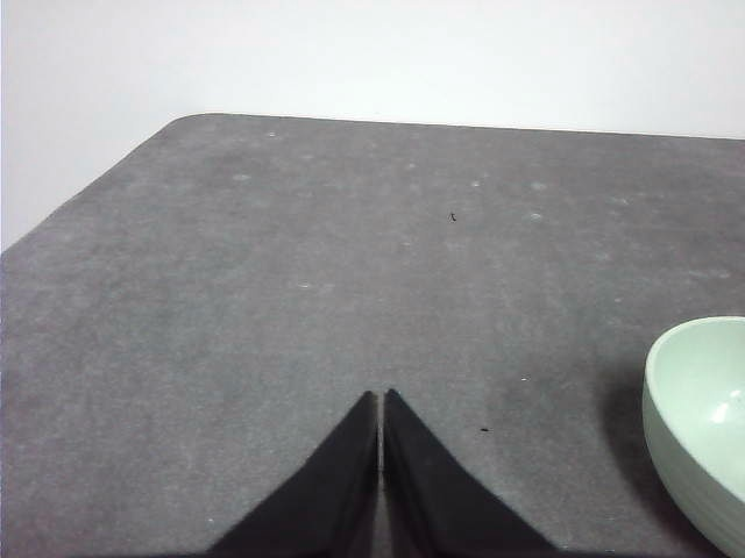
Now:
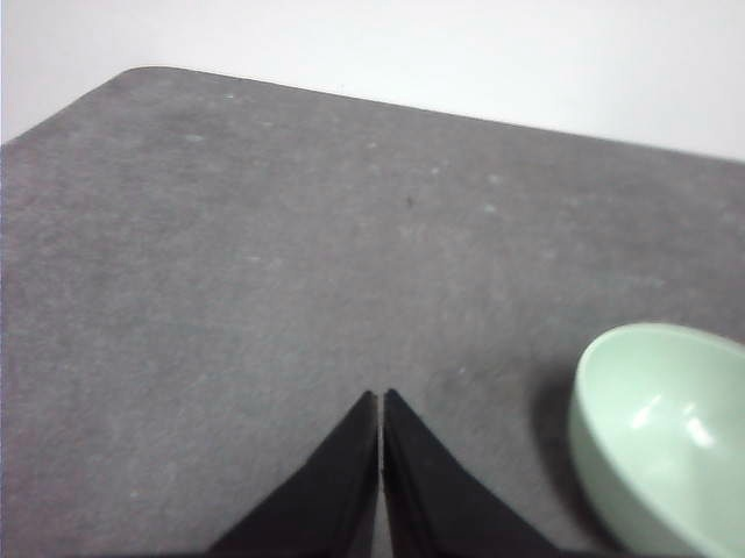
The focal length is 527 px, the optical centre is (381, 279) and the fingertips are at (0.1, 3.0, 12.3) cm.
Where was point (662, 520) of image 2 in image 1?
out of view
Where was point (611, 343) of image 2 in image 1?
[679, 338]
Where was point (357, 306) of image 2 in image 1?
[410, 323]
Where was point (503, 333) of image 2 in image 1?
[563, 338]
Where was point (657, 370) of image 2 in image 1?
[731, 363]
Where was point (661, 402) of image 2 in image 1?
[741, 396]
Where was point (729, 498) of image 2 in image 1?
out of view
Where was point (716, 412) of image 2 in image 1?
out of view
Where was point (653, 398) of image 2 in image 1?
[731, 392]
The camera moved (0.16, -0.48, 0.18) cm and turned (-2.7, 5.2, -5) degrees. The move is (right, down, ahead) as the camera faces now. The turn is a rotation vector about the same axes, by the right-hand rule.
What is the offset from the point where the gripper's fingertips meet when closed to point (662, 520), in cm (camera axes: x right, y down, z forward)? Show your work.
Same point in image 1: out of view, so can't triangulate
Depth ≈ 18.9 cm
Right of the camera = (x - centre x) * depth / focal length = (662 - 381) * 18.9 / 527 = 10.1 cm
Down from the camera = (y - centre y) * depth / focal length = (520 - 279) * 18.9 / 527 = 8.6 cm
From the fingertips = (right, down, depth) - fingertips = (10.1, 8.6, 18.9) - (0.1, 3.0, 12.3) = (10.0, 5.6, 6.6) cm
If I closed now, would that point be between the fingertips? no
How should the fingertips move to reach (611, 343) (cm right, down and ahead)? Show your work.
Same point in image 1: (679, 338)
Lens distortion: small
With the camera's turn undone = (679, 338) rotated by (2.7, -5.2, 5) degrees = (613, 333)
Shift in y = 333 - 343 = -10 px
Pixels from centre = 333 - 279 = 54 px
Depth = (focal length * move down - pixels from centre * move ahead) / shift = (527 * (-0.48) - 54 * 0.18) / (-10) = (-252.96 - 9.72) / (-10) = -262.68 / (-10) = 26.3 cm
Right of the camera = (x - centre x) * depth / focal length = (611 - 381) * 26.3 / 527 = 11.5 cm
Down from the camera = (y - centre y) * depth / focal length = (343 - 279) * 26.3 / 527 = 3.2 cm
From the fingertips = (right, down, depth) - fingertips = (11.5, 3.2, 26.3) - (0.1, 3.0, 12.3) = (11.4, 0.2, 14.0) cm
If I closed now, would that point be between the fingertips? no
